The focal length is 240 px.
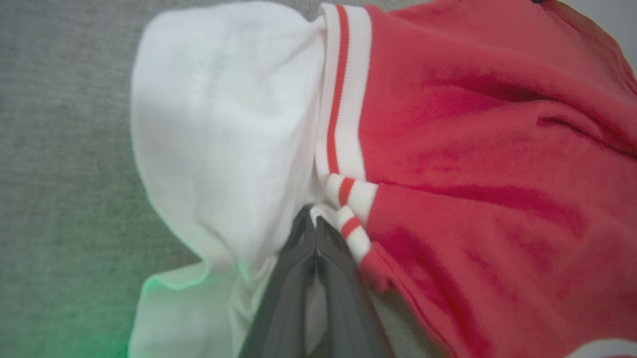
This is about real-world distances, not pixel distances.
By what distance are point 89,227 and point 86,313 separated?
0.02m

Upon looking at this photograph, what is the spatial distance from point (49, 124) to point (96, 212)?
0.03m

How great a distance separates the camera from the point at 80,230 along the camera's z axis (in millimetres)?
67

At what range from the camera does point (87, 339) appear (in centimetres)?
6.2

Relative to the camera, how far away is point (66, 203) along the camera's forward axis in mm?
68

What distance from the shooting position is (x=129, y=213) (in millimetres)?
73

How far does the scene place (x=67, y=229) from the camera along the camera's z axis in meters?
0.07

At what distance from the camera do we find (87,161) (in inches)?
2.83

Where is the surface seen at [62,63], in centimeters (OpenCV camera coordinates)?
(-8.4, -3.6, 7.6)

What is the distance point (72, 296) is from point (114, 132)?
0.05m

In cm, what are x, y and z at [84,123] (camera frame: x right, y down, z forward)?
(-7.3, -1.6, 7.4)

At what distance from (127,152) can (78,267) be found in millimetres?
35

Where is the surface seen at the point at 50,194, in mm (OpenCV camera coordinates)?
(-78, 6, 67)

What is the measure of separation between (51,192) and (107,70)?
0.04m

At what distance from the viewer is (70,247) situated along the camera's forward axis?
6.6cm

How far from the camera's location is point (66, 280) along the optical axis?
0.208ft

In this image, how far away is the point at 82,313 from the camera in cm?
6.3
